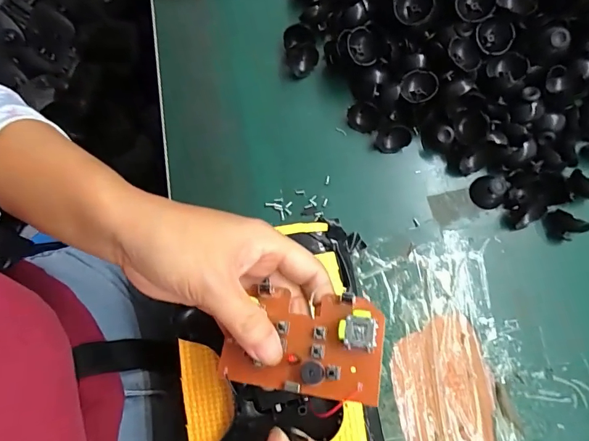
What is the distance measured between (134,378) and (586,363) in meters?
0.370

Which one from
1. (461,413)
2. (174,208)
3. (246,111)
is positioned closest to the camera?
(174,208)

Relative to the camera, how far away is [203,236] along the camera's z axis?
215 millimetres

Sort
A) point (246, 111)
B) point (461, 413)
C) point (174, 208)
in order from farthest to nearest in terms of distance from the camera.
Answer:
point (246, 111), point (461, 413), point (174, 208)

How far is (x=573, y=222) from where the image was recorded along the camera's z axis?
0.304 meters

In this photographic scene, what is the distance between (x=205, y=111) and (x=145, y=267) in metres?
0.197

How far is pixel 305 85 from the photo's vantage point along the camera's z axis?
0.349 m

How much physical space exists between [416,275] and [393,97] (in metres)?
0.138

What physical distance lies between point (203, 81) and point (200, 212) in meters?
0.188

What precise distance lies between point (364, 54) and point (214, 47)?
13.5 centimetres

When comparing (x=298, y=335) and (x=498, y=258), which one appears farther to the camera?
(x=498, y=258)

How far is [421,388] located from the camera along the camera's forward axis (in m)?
0.298

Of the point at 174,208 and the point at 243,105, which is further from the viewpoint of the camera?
the point at 243,105

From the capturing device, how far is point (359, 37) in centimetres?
31.2

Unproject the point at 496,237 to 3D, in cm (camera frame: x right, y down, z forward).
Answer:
(15.9, 1.3, 32.0)

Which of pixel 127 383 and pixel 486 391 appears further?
pixel 127 383

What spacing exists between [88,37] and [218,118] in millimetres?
601

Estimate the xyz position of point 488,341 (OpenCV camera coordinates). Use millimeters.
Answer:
(145, 90, 303)

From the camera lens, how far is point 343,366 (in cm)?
22.4

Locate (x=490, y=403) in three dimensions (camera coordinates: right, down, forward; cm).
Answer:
(14.2, 13.3, 29.5)

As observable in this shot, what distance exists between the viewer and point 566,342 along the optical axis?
0.303 meters

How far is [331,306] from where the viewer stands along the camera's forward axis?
0.779 ft

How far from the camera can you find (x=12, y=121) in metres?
0.255
